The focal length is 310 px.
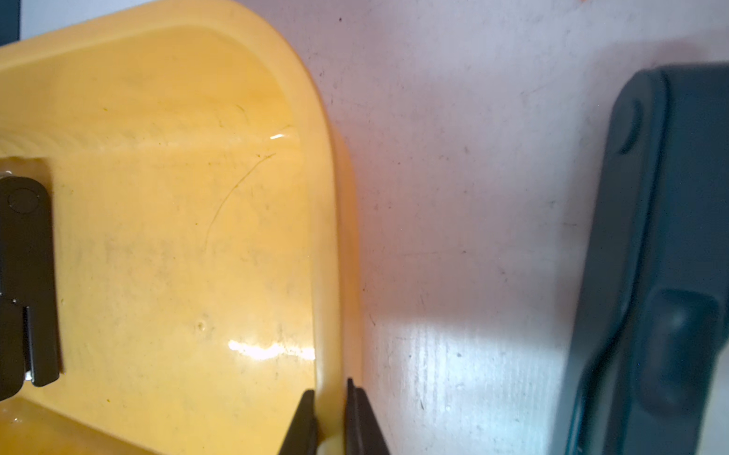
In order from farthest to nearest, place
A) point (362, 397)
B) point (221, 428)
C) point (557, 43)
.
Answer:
point (221, 428) → point (557, 43) → point (362, 397)

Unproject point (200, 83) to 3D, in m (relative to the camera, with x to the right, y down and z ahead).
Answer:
(-0.068, -0.055, 0.124)

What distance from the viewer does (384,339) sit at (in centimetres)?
15.1

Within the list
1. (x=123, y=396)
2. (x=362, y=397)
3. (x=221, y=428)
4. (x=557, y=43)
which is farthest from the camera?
(x=123, y=396)

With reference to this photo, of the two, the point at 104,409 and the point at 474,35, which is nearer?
the point at 474,35

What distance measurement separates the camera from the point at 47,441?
202mm

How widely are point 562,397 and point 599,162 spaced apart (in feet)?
0.278

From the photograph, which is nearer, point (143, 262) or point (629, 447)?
point (629, 447)

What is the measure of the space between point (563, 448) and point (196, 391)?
180mm

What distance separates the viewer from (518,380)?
137 millimetres

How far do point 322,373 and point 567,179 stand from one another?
11.2 cm

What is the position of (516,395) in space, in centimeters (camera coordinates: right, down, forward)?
(6.3, 6.6, 13.7)

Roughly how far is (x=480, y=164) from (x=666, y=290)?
67mm

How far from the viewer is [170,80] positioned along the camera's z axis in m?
0.121

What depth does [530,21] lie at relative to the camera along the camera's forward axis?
12.5 centimetres

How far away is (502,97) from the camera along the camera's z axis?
0.425 feet

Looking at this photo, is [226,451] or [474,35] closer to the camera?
[474,35]

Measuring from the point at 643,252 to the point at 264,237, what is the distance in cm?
14.4

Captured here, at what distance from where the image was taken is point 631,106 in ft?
0.339

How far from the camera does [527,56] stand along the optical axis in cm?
12.6

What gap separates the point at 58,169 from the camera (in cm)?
19.6

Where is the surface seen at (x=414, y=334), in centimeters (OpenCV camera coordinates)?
(2.2, 4.6, 14.7)

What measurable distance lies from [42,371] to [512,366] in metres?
0.296
